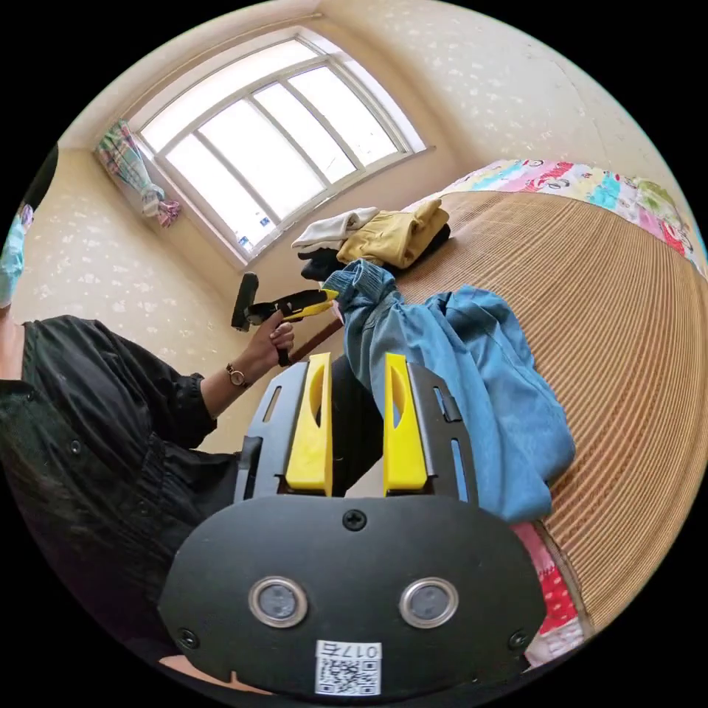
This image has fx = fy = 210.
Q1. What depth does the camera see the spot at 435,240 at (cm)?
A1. 47.9 centimetres

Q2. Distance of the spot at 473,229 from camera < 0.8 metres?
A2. yes

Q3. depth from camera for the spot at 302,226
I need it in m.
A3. 1.281 metres

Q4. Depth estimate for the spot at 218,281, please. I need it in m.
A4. 1.261 metres

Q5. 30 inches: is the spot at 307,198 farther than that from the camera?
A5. yes

